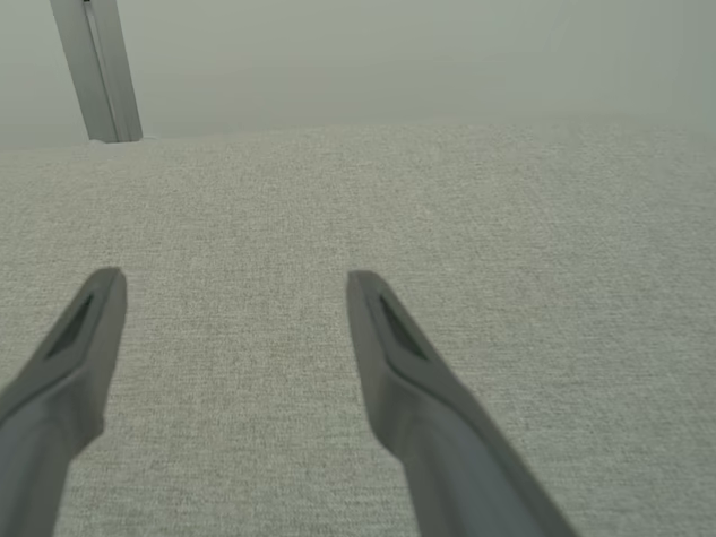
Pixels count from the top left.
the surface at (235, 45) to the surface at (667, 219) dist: 50 cm.
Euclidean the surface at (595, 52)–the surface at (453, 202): 52 cm.
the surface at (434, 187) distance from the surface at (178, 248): 16 cm.
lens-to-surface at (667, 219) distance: 34 cm.
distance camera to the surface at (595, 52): 75 cm.
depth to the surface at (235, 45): 66 cm.
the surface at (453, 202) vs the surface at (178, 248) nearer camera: The surface at (178, 248).
